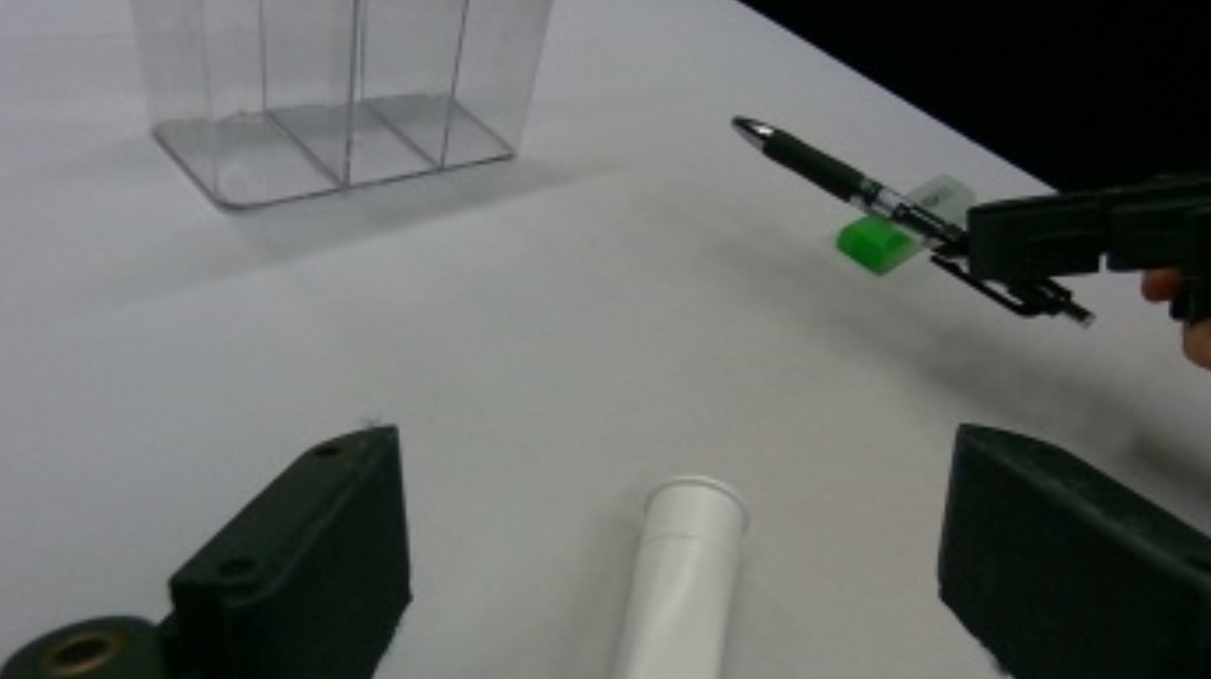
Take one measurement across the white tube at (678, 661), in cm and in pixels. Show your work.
Real size ≈ 2.1 cm
Endpoints: (620, 652), (720, 668)
Apparent size = √((720 − 620)² + (668 − 652)²) = 101 px
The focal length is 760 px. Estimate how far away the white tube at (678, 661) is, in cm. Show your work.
Depth = focal length × real size ÷ apparent size = 760 × 2.1 ÷ 101 = 15.8 cm
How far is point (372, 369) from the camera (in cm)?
21.4
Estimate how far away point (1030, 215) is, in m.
0.252
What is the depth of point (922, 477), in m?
0.251
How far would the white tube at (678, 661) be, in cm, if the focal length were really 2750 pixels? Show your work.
Depth = focal length × real size ÷ apparent size = 2750 × 2.1 ÷ 101 = 57.2 cm
